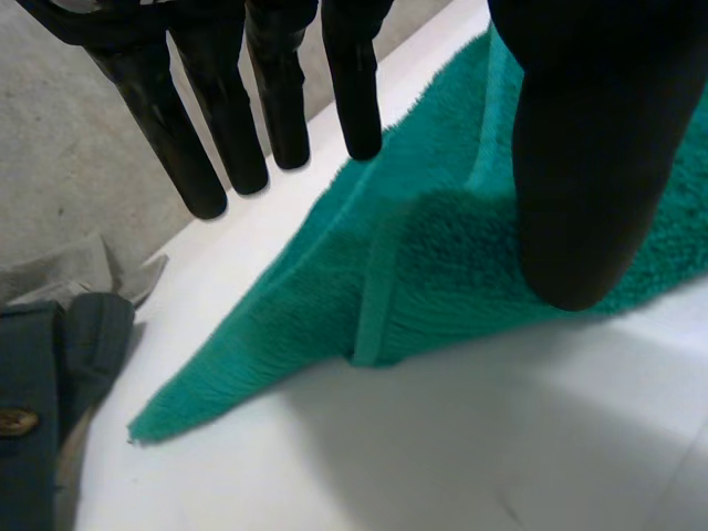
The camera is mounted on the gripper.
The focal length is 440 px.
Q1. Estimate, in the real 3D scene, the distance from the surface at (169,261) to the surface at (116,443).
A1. 26.6 cm

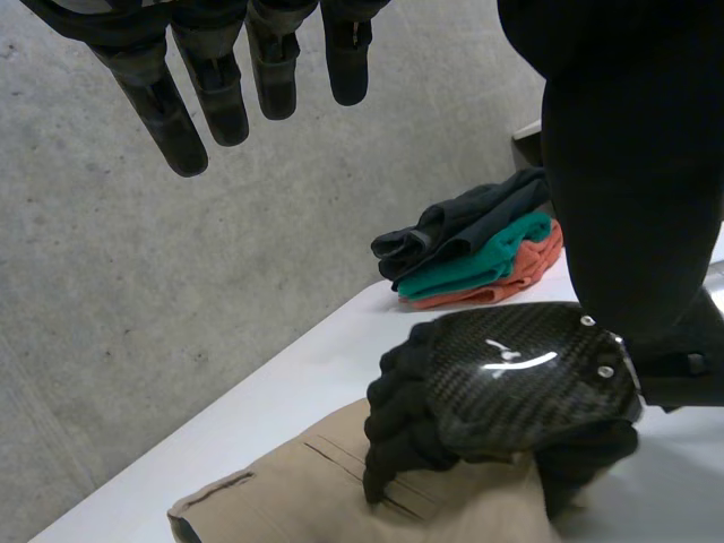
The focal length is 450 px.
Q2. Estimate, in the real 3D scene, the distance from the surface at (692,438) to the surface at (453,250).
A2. 36.5 cm

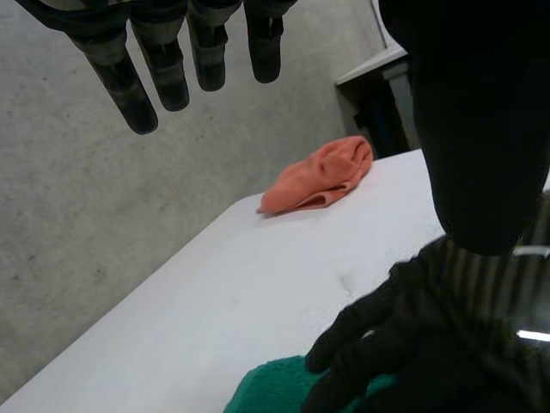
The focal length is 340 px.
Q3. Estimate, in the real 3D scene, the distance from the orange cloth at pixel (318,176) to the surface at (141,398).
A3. 43.9 cm

